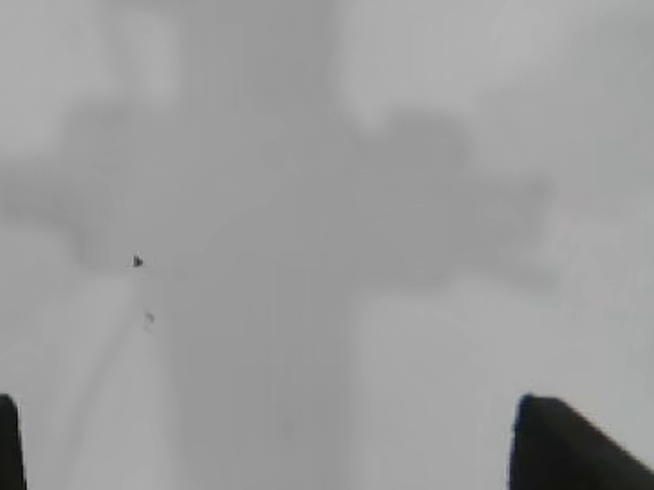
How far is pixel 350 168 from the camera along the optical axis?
281 mm

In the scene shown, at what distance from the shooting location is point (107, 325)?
0.994 ft

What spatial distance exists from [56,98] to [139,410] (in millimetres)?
108

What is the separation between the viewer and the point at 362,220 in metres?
0.285

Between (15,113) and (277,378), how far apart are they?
0.120 meters

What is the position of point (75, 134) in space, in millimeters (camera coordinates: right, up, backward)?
(-79, 35, -287)

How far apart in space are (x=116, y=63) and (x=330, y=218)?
8.1 centimetres

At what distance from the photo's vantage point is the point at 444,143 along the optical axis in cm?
27.7

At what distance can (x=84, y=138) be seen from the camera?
0.943ft

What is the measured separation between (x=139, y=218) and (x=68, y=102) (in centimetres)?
4.2

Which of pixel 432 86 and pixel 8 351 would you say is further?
pixel 8 351

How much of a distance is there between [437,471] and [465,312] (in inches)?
2.19

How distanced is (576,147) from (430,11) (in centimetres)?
5.8

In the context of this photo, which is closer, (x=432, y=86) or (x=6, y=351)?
(x=432, y=86)

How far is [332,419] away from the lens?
0.995 ft

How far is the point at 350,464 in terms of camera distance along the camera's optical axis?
30.7 cm

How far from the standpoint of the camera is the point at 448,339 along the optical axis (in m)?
0.292

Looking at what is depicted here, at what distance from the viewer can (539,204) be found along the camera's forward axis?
0.279 meters

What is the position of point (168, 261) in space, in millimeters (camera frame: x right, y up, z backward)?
(-51, -5, -295)

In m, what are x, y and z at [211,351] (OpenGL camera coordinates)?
(-0.038, -0.035, -0.302)
